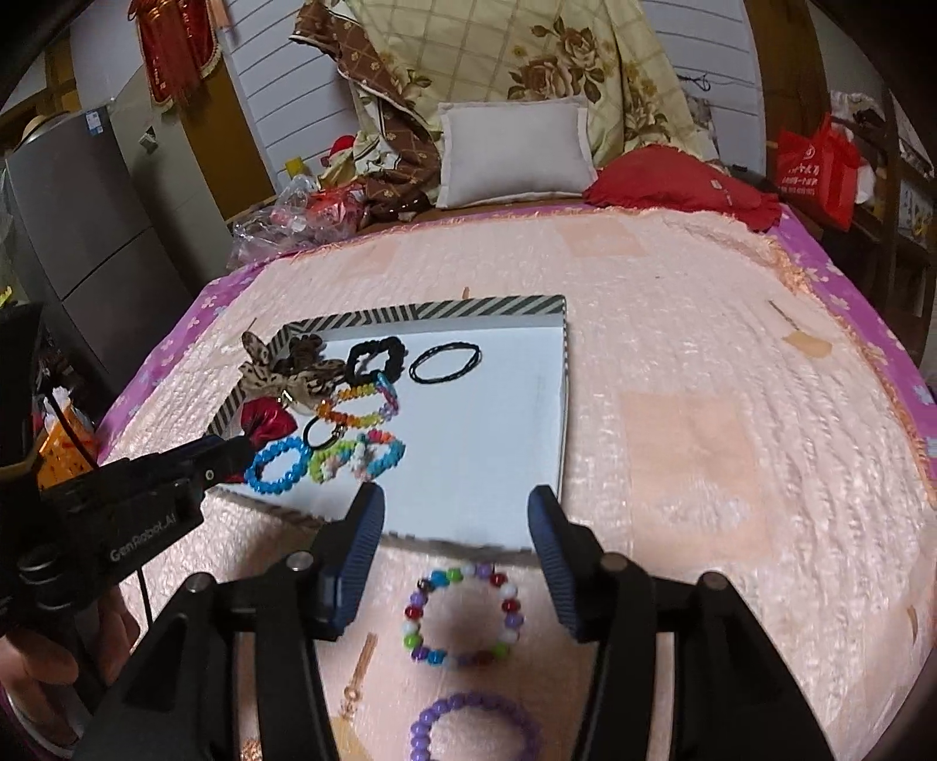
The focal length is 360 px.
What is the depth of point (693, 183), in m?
0.43
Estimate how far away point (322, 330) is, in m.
0.40
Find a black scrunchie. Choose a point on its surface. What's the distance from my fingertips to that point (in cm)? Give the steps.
Where the fingertips would meet: at (455, 499), depth ≈ 12.9 cm
Black scrunchie: at (392, 345), depth ≈ 34.5 cm
Ahead = object depth - fingertip depth = 34.5 - 12.9 = 21.6 cm
Right of the fingertips ≈ -6.0 cm
Down from the fingertips ≈ -9.1 cm
Distance = sqrt(ahead^2 + right^2 + down^2) = sqrt(21.6^2 + (-6.0)^2 + (-9.1)^2) = 24.2 cm
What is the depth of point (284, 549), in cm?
23.1
